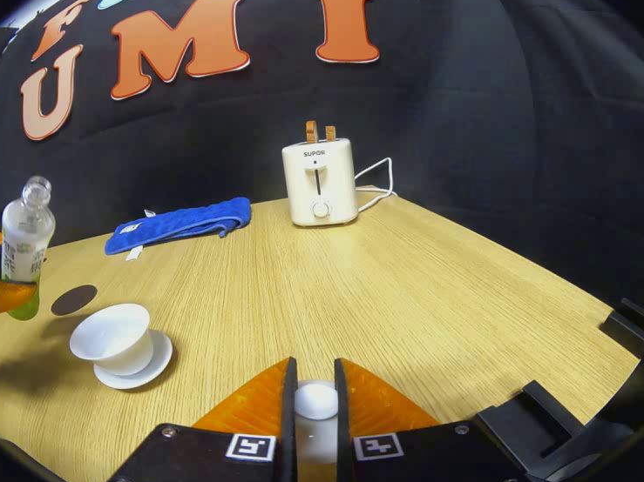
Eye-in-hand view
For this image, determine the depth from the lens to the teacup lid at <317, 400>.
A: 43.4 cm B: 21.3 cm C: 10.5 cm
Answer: C
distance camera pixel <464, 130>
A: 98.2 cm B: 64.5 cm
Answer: B
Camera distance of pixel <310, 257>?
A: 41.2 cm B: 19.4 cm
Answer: A
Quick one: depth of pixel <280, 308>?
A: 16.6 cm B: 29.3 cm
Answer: B
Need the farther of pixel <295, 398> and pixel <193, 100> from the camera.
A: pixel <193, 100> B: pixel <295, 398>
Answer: A
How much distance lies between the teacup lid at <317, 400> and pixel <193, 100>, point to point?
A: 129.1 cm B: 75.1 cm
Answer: B
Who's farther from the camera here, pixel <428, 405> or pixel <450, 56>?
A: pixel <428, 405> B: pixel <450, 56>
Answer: B
